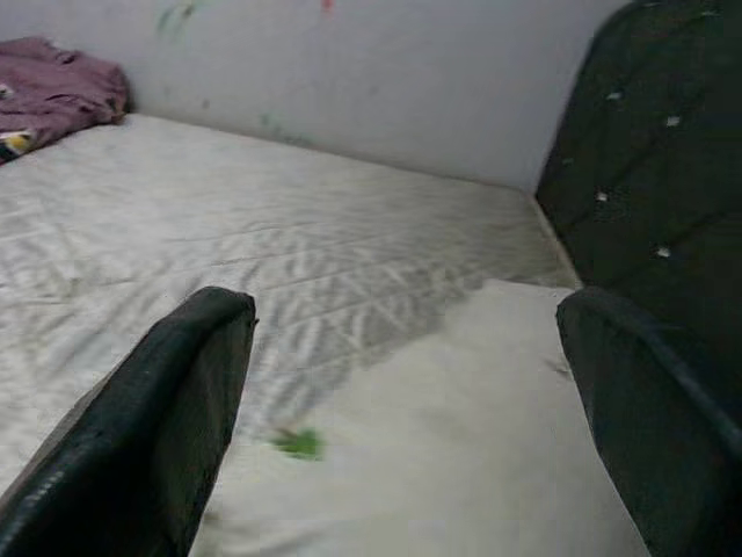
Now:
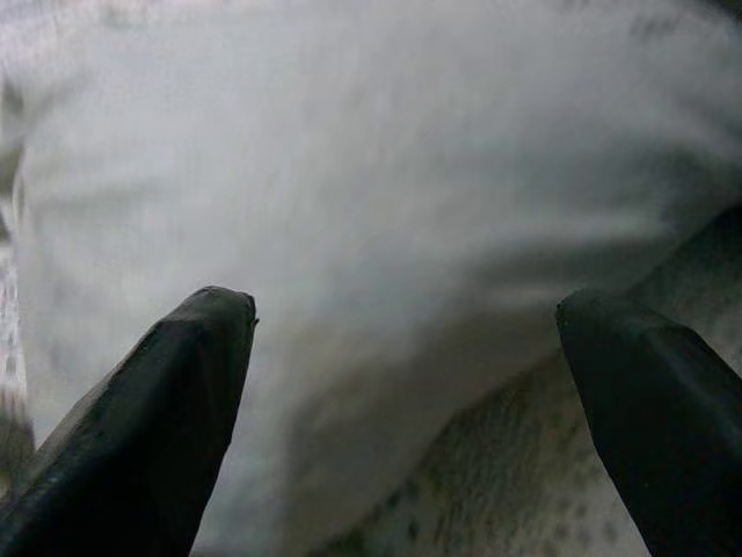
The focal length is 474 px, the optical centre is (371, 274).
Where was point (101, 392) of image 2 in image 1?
on the gripper
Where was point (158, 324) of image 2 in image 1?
on the gripper
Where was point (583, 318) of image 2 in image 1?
on the gripper
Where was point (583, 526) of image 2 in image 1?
out of view
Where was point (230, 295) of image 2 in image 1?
on the gripper
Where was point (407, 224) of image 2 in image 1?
out of view
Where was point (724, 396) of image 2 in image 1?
on the gripper
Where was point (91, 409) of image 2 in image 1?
on the gripper
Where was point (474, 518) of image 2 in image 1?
out of view
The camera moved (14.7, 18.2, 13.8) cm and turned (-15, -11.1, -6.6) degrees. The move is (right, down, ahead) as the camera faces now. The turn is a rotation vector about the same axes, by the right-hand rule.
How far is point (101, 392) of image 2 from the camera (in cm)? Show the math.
Match in image 1: it moves with the camera, so can't triangulate
Depth by eye ≈ 6.2 cm
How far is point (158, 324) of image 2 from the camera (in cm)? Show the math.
Match in image 1: it moves with the camera, so can't triangulate
Depth by eye ≈ 7.4 cm
